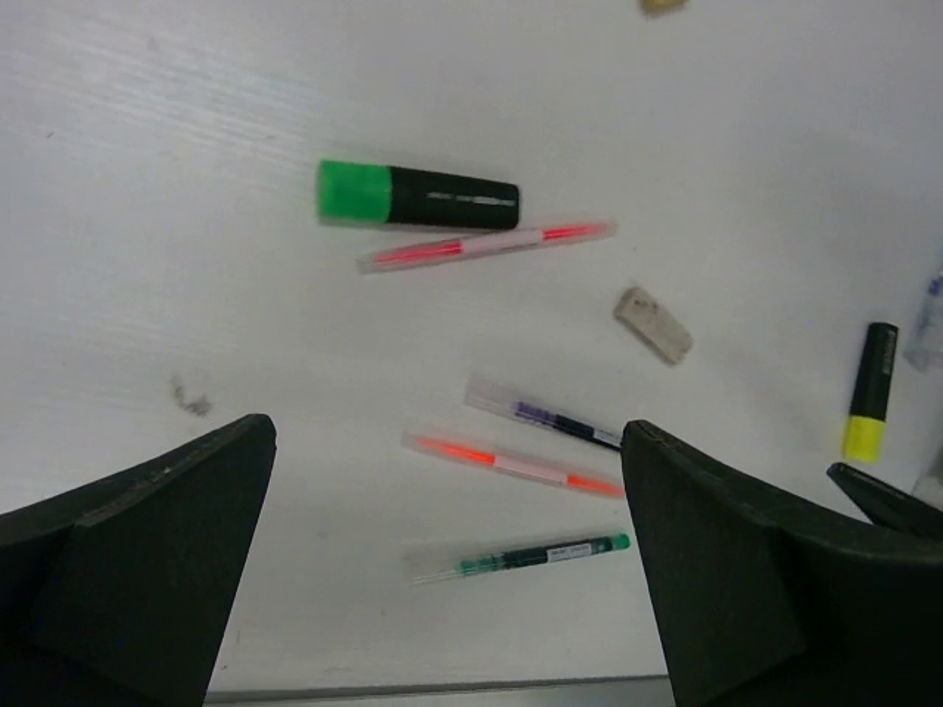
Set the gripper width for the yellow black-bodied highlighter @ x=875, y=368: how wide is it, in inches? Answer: I'd say 1.0 inches.
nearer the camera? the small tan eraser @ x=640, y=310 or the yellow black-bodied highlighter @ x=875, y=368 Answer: the small tan eraser
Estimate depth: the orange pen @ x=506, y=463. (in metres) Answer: Approximately 0.320 metres.
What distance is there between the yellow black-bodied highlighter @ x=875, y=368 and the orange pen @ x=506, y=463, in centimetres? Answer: I'd say 30.1 centimetres.
